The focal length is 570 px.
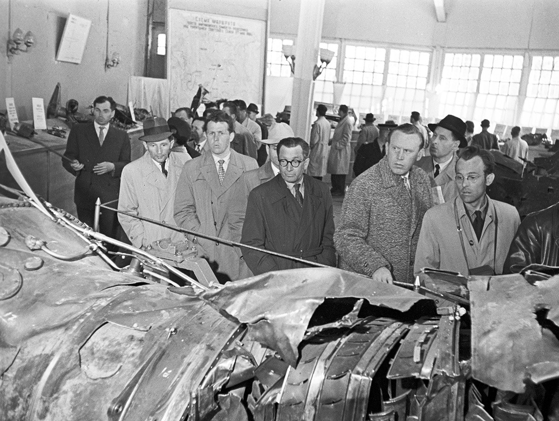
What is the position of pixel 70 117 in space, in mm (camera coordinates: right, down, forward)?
(-2155, -956, 5887)

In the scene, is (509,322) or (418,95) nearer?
(509,322)

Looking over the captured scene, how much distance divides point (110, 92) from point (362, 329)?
754cm

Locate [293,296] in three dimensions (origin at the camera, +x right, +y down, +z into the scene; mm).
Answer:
(40, 249, 1656)

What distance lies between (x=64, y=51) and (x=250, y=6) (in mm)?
6039

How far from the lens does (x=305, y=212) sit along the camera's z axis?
126 inches

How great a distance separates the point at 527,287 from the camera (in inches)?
65.6

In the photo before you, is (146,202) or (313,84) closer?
(146,202)

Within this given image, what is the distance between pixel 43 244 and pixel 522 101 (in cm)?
1461

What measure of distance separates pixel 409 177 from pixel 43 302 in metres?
1.86

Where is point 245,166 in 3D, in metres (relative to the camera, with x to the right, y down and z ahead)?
(-0.24, -0.31, 4.07)

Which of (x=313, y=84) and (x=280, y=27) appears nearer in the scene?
(x=313, y=84)

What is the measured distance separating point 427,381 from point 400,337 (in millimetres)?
143

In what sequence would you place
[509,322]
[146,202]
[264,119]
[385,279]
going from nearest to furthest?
[509,322] → [385,279] → [146,202] → [264,119]

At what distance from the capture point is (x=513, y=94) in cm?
1464

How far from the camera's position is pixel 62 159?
401 cm

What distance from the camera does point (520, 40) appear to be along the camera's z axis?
1385cm

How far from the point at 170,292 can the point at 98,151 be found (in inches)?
109

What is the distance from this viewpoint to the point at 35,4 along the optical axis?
521 centimetres

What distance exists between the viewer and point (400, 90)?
50.4 ft

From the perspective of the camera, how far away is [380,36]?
1467 cm

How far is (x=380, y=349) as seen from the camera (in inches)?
62.4

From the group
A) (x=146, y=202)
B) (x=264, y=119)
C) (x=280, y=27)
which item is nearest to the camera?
(x=146, y=202)
